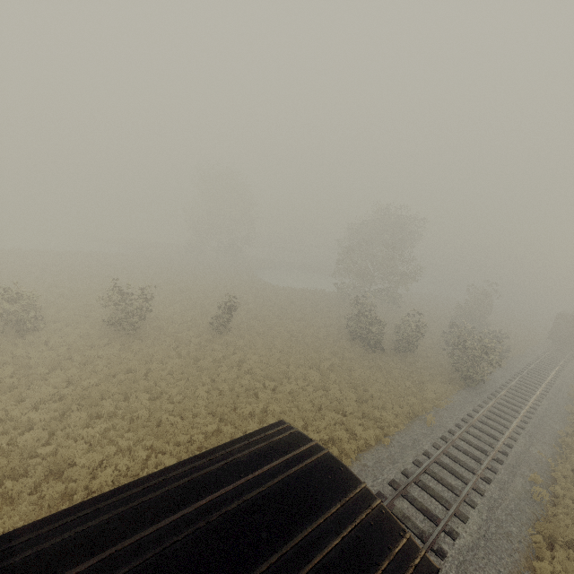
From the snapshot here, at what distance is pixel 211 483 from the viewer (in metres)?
4.45

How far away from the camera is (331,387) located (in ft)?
59.9

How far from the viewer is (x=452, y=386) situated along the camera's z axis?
21562 millimetres

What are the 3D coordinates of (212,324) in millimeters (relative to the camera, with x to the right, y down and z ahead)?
(-6022, 2993, 23078)

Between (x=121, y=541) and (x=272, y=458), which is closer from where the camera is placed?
(x=121, y=541)

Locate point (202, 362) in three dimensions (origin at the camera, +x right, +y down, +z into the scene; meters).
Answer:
(-5.32, 4.75, 18.00)

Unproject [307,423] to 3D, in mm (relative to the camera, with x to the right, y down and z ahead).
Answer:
(1041, 7055, 14805)

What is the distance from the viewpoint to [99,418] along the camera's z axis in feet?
41.6

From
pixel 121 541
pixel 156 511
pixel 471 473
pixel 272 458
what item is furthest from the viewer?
pixel 471 473

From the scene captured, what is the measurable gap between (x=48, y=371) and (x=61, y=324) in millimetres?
5475

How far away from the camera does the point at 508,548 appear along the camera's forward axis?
32.2 feet

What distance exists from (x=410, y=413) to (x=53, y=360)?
20.5 m

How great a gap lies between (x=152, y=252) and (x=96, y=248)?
28.9ft

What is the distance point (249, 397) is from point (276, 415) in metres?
1.97

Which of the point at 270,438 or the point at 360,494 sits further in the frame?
the point at 270,438

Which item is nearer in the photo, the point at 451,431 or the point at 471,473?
the point at 471,473

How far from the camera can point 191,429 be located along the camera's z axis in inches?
487

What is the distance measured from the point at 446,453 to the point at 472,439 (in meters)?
2.80

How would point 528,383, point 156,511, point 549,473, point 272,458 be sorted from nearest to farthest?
point 156,511
point 272,458
point 549,473
point 528,383

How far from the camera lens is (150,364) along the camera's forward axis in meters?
16.7
